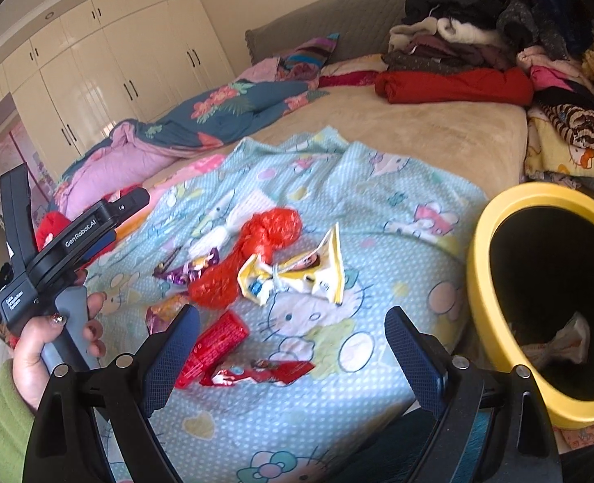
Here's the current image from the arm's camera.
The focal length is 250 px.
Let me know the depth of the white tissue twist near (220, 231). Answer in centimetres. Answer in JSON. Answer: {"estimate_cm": 32.7}
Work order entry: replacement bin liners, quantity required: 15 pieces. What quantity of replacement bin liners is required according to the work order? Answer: The work order requires 15 pieces.
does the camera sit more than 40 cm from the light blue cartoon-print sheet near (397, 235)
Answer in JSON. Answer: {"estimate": false}
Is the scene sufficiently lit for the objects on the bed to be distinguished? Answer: Yes, the scene is adequately lit, and the objects on the bed can be clearly distinguished.
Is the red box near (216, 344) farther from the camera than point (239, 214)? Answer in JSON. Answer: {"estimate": false}
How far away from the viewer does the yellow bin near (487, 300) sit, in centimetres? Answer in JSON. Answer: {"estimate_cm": 14.2}
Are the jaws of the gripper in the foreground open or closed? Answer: They are open.
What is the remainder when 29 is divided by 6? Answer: The remainder when 29 is divided by 6 is 5.
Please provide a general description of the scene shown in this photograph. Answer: The photograph shows a bedroom in which several crumpled wrappers and a red plastic item lie on a light blue cartoon-print cloth spread over a bed. A black bin with a yellow rim stands at the right, while folded clothing and bedding are piled farther back. Pale cupboards line the wall, and a hand at the left holds a black gripper device.
